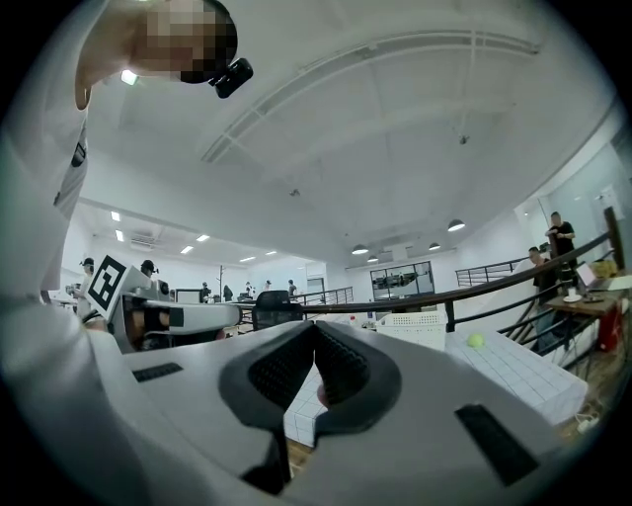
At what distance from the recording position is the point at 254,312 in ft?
4.17

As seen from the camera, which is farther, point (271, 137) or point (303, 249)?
point (303, 249)

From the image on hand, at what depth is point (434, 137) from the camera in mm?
2037

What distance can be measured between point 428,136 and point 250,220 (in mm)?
3983

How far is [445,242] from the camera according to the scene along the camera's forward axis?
17.276 ft

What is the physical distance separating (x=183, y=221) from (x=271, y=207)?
1.97 m

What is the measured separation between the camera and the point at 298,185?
340.5 cm

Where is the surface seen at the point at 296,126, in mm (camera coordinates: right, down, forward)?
(-319, -1941, 1984)

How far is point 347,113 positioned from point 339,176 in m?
1.50

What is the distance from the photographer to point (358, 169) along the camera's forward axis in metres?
3.02

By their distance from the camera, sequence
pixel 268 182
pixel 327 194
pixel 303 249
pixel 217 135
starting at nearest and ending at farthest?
1. pixel 217 135
2. pixel 268 182
3. pixel 327 194
4. pixel 303 249

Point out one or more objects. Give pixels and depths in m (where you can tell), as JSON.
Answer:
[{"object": "white basket", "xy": [412, 331], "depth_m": 0.597}, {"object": "green ball", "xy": [474, 341]}]

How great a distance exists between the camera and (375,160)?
277.6cm

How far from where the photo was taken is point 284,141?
2231 millimetres

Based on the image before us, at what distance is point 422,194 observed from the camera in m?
3.77

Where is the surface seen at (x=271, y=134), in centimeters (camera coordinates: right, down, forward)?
(-75.4, -187.0, 204.9)

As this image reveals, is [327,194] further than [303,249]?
No

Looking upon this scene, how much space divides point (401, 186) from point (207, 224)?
14.844ft
